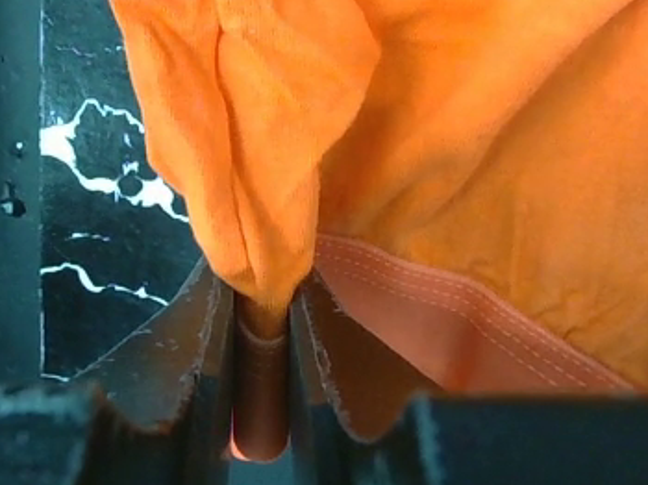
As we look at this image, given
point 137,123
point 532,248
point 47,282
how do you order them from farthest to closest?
point 47,282, point 137,123, point 532,248

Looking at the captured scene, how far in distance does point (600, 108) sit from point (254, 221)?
0.192 feet

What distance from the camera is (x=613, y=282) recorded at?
0.128 m

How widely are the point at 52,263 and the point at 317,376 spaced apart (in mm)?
127

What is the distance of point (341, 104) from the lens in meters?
0.111

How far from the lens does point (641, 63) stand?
114 mm

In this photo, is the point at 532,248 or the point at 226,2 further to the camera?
the point at 532,248

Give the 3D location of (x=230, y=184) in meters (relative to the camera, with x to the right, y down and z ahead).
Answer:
(-0.014, -0.009, 0.110)

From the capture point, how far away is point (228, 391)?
111mm

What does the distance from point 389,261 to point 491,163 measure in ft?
0.086

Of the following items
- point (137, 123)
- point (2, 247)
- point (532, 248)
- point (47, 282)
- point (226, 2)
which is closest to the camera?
point (226, 2)

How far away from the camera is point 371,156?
128 mm

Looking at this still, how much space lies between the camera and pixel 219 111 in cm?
10.9

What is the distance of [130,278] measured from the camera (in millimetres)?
183

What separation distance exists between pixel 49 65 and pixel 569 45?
4.61 inches

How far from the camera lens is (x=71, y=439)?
3.8 cm

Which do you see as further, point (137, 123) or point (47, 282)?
point (47, 282)

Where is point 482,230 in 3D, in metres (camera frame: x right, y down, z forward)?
(0.028, -0.002, 0.133)

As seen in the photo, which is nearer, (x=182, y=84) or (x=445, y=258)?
(x=182, y=84)

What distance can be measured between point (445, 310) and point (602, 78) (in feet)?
0.164

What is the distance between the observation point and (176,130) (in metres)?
0.107

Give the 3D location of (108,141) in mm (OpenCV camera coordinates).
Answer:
(-51, -24, 168)

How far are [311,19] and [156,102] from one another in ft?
0.089
